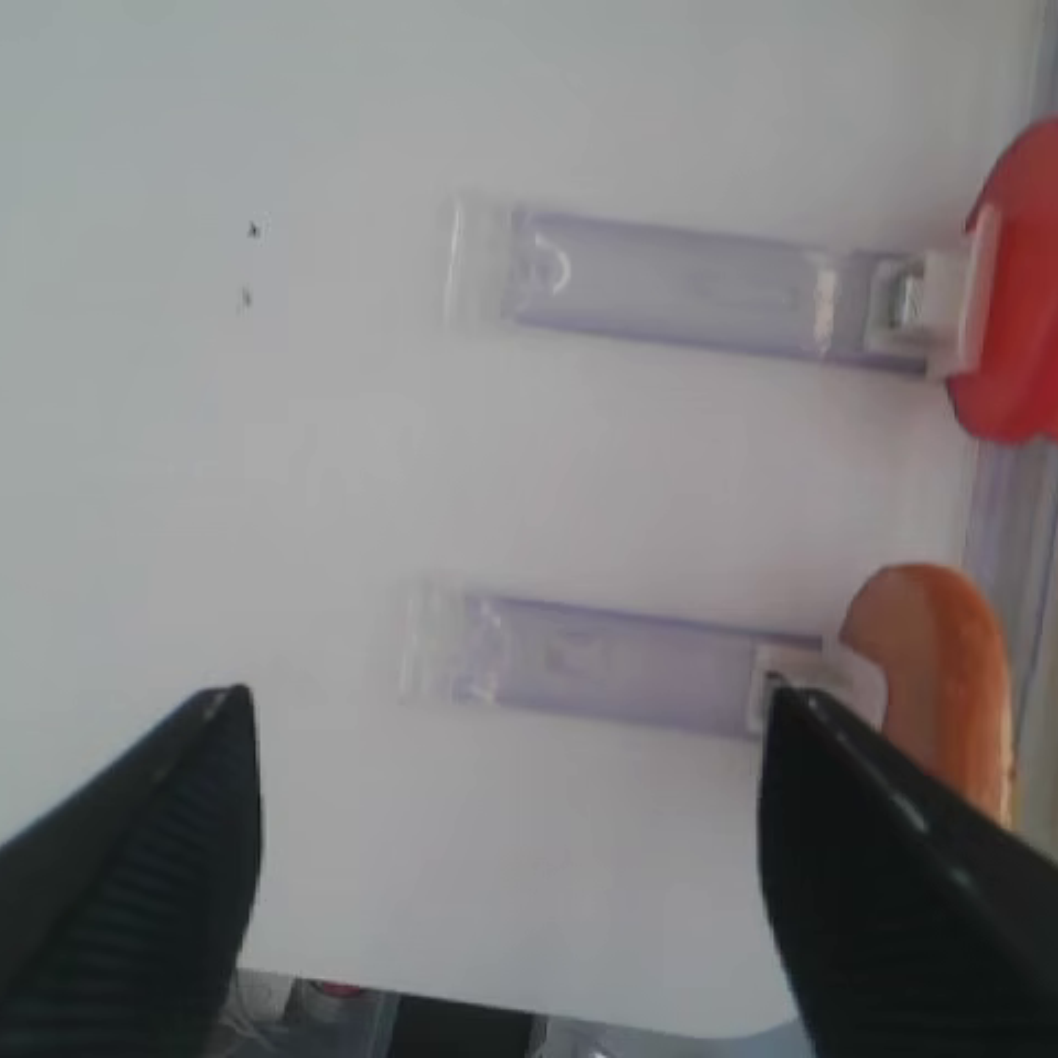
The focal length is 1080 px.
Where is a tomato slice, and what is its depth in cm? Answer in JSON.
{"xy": [1052, 186], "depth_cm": 25.8}
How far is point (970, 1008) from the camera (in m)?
0.070
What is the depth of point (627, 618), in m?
0.332
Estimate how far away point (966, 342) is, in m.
0.276
